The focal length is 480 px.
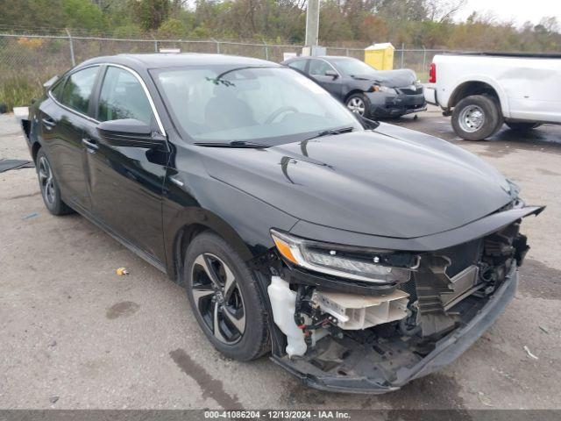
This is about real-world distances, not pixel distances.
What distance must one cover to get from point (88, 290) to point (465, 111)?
7675mm

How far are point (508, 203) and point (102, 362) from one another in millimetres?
2522

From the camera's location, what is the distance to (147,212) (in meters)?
3.19

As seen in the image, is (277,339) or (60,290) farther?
(60,290)

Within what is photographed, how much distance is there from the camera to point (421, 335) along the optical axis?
2254mm

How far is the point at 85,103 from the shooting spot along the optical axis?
4070mm

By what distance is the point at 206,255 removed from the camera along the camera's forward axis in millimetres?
2725

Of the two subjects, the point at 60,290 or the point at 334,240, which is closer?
the point at 334,240

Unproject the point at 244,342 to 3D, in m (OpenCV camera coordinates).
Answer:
(-0.20, 0.71, 2.60)

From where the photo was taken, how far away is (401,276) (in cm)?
212

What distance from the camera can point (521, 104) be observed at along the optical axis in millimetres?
8211

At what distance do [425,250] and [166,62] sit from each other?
2.46m

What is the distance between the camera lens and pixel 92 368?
9.11 ft

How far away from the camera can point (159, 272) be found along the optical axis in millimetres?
3934

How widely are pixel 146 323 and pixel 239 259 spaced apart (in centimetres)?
116

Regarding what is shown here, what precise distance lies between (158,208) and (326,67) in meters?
9.36

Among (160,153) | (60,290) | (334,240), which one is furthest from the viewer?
(60,290)

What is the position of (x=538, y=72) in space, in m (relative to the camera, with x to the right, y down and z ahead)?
(4.29, -2.30, 7.98)

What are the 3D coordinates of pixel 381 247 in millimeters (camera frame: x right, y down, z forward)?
(445, 164, 2107)

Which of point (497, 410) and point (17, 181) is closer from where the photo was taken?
point (497, 410)

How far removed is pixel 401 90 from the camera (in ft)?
35.7

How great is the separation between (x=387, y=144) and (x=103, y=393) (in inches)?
90.9

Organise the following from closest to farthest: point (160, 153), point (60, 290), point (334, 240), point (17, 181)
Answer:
point (334, 240) → point (160, 153) → point (60, 290) → point (17, 181)
